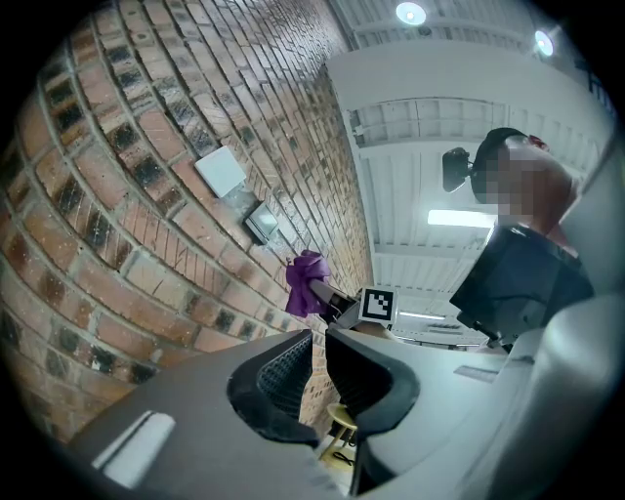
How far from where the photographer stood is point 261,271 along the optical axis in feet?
1.259

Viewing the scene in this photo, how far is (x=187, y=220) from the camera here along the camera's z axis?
221 mm

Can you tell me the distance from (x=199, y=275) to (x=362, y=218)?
1327 mm

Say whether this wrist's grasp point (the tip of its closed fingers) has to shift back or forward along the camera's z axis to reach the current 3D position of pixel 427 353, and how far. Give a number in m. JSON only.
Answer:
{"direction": "back", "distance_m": 0.054}

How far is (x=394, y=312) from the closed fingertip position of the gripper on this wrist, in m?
0.188

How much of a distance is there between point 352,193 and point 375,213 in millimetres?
949

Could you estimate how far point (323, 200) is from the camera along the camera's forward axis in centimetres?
67.4

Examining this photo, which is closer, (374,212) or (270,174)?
(270,174)

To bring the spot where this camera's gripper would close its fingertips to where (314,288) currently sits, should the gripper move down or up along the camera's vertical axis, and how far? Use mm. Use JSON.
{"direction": "down", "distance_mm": 31}

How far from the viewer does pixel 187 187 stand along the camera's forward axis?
0.214m

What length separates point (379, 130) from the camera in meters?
1.094

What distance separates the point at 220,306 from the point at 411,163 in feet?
5.779

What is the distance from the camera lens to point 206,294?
257 millimetres

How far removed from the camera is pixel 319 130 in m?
0.599

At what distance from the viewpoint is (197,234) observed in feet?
0.792

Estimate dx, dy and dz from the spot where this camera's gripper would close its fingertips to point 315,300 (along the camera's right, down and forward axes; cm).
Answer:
(-0.5, 5.8, 20.5)

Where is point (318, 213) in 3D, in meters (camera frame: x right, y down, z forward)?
(0.019, -0.163, 0.642)

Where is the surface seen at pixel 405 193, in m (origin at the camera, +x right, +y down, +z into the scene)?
(1.027, -0.635, 1.449)

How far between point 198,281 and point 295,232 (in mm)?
332

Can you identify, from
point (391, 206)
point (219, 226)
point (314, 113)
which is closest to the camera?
point (219, 226)

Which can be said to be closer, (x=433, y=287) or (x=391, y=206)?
(x=391, y=206)

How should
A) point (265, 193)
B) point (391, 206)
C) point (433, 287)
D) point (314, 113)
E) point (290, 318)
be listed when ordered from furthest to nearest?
point (433, 287), point (391, 206), point (314, 113), point (290, 318), point (265, 193)

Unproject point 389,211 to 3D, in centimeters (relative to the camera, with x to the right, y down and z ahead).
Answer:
(94.3, -49.0, 171.7)

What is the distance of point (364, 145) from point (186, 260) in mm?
1555

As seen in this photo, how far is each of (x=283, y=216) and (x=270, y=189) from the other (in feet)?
0.295

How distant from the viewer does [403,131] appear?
1011 millimetres

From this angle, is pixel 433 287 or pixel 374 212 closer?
pixel 374 212
